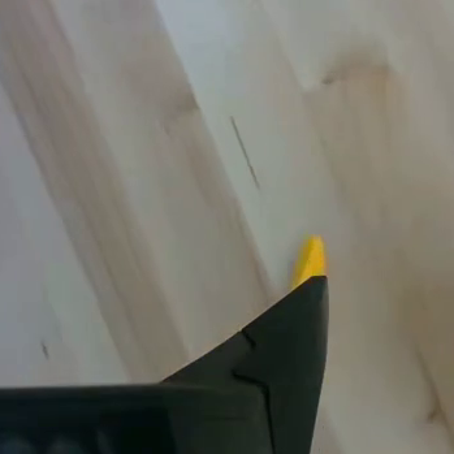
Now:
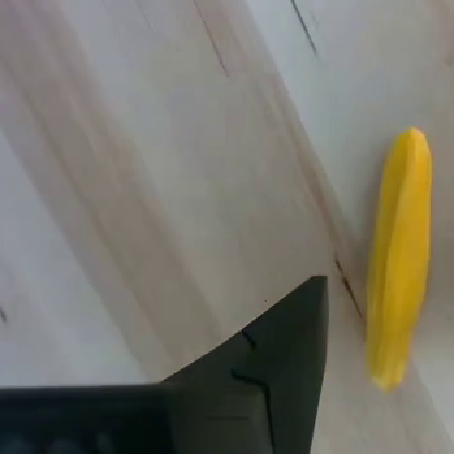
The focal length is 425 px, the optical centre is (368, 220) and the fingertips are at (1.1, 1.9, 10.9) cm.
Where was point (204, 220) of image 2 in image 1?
[184, 286]
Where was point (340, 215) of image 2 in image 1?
[269, 285]
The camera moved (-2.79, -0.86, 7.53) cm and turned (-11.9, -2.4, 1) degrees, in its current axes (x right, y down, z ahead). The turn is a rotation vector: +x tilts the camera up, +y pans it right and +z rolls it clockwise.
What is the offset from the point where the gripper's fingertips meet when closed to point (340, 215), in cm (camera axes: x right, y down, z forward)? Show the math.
Same point in image 1: (269, 285)
Lens distortion: small
Without the rotation = (269, 285) rotated by (11.9, 2.4, -1) degrees = (289, 198)
Disparity in x = 289 - 340 = -51 px
Pixels from centre = 289 - 368 = -79 px
Depth = (focal length · move right - pixels from centre · move ahead) / disparity = (425 · (-2.79) - (-79) · 7.53) / (-51) = (-1185.75 - (-594.87)) / (-51) = -590.88 / (-51) = 11.6 cm
Right of the camera = (x - centre x) · depth / focal length = (340 - 368) · 11.6 / 425 = -0.8 cm
Down from the camera = (y - centre y) · depth / focal length = (215 - 220) · 11.6 / 425 = -0.1 cm
From the fingertips = (right, down, depth) - fingertips = (-0.8, -0.1, 11.6) - (1.1, 1.9, 10.9) = (-1.9, -2.0, 0.7) cm
Is that point where the fingertips would close? maybe
